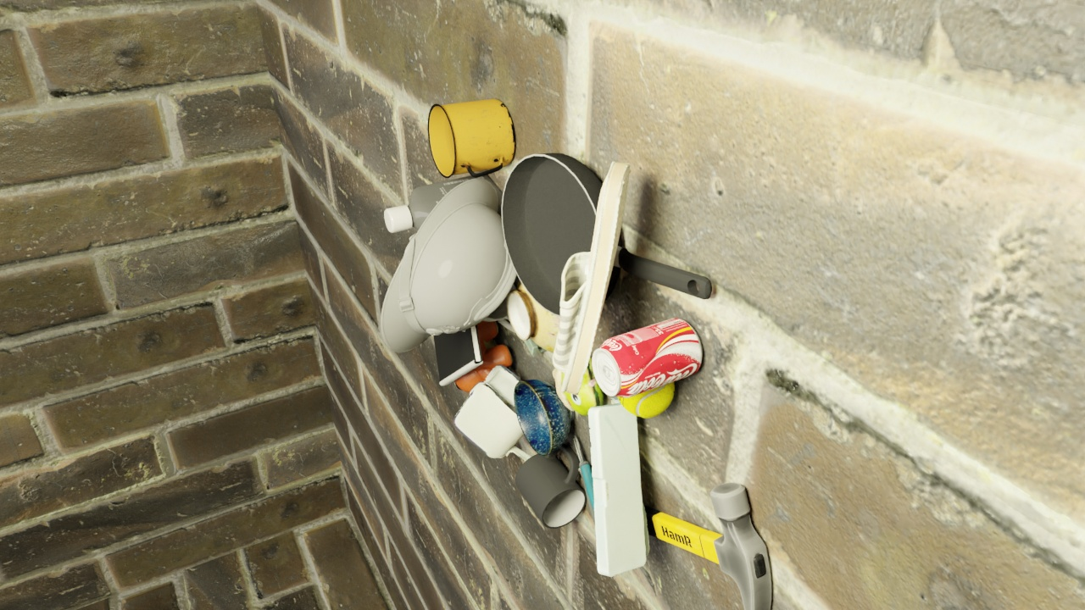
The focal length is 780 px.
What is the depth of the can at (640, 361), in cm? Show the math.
Edge pixels: (593, 375), (700, 341)
Actual size across the view ≈ 11.7 cm
Size in pixels = √((700 - 593)² + (375 - 341)²) = 112 px
Depth = focal length × actual size / size in pixels = 780 × 11.7 / 112 = 81.5 cm
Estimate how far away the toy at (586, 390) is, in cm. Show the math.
Edge pixels: (557, 369), (583, 415)
Actual size across the view ≈ 7.2 cm
Size in pixels = √((583 - 557)² + (415 - 369)²) = 53 px
Depth = focal length × actual size / size in pixels = 780 × 7.2 / 53 = 106.0 cm
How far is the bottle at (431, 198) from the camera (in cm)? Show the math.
Edge pixels: (384, 223), (488, 176)
Actual size across the view ≈ 16.9 cm
Size in pixels = √((488 - 384)² + (223 - 176)²) = 114 px
Depth = focal length × actual size / size in pixels = 780 × 16.9 / 114 = 115.6 cm
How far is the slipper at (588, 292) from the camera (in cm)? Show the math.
Edge pixels: (619, 162), (557, 391)
Actual size across the view ≈ 25.1 cm
Size in pixels = √((619 - 557)² + (391 - 162)²) = 237 px
Depth = focal length × actual size / size in pixels = 780 × 25.1 / 237 = 82.6 cm
